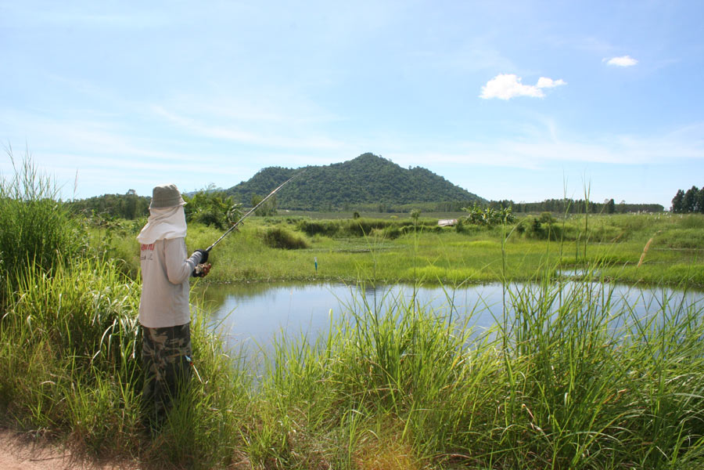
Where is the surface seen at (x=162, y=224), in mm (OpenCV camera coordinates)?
(-988, -55, 2375)

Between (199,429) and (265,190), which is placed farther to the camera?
(265,190)

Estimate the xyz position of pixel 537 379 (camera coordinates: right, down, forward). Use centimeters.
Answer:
(87, 68, 214)

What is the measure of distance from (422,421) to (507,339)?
0.62 meters

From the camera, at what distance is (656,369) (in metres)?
2.08

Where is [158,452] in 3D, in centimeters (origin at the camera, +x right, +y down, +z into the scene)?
(-97, 109, 229)

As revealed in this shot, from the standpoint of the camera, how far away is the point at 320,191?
49625 millimetres

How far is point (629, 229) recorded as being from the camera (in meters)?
2.68

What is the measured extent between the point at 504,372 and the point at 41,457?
2364 mm

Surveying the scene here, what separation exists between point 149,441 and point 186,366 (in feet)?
1.38

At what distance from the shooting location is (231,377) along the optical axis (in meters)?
3.14

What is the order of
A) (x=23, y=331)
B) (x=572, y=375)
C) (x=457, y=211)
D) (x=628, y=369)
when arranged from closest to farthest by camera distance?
(x=572, y=375)
(x=628, y=369)
(x=23, y=331)
(x=457, y=211)

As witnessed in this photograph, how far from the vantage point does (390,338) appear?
257 centimetres

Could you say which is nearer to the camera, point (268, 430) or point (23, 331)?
point (268, 430)

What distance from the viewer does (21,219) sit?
3.99 metres

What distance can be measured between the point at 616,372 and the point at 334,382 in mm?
1502

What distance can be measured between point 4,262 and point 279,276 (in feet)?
30.2

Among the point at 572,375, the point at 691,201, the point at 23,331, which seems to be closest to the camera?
the point at 572,375

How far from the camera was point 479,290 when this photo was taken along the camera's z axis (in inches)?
417

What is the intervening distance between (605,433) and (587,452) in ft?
0.43

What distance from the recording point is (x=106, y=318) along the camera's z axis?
3.00 m

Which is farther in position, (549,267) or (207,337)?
(207,337)

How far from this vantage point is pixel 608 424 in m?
1.85
